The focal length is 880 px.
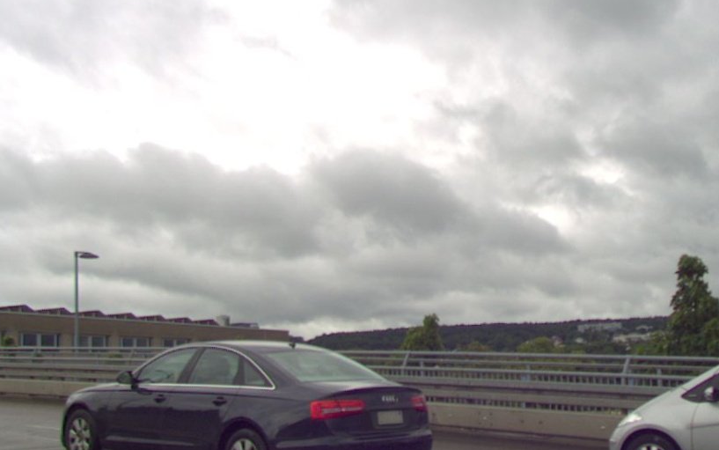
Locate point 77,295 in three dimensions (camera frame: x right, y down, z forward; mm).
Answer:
(-9198, 2299, 29494)

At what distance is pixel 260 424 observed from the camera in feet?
26.0

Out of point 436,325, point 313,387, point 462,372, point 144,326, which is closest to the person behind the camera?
point 313,387

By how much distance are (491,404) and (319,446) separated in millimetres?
1512

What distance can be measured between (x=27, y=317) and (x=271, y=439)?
216ft

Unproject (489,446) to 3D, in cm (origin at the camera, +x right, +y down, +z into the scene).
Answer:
(111, 183, 727)

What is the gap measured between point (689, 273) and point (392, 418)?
902 centimetres

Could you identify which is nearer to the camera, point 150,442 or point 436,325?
point 150,442

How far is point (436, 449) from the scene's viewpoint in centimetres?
689

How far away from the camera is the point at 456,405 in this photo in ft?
23.7

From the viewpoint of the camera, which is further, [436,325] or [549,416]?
[436,325]

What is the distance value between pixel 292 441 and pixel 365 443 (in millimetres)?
864

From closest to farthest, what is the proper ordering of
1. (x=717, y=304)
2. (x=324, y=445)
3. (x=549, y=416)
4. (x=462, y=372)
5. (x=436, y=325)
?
(x=324, y=445) → (x=549, y=416) → (x=717, y=304) → (x=462, y=372) → (x=436, y=325)

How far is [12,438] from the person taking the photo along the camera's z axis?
541 inches

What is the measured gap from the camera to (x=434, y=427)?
23.2ft

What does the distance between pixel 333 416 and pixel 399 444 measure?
645 millimetres

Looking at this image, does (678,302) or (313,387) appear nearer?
(313,387)

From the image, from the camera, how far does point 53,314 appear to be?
240 feet

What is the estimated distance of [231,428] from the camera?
26.9 ft

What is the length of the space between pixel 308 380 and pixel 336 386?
1.26 m

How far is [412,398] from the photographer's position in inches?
276

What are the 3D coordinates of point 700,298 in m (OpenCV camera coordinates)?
(5.56, 1.16, 13.88)

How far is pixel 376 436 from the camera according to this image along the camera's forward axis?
6.98 metres
